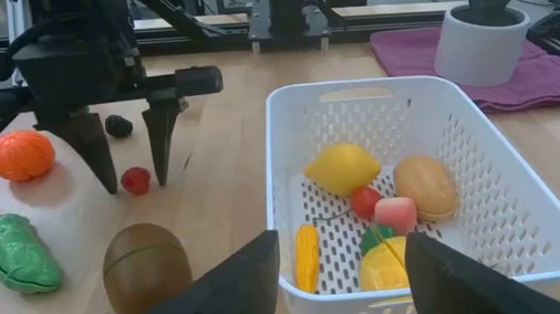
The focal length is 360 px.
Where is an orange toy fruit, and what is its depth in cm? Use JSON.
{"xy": [19, 154], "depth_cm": 33.3}
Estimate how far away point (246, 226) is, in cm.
29.8
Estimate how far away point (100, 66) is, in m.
0.233
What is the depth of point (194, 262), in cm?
27.1
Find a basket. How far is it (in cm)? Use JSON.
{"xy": [405, 115], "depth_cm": 30.9}
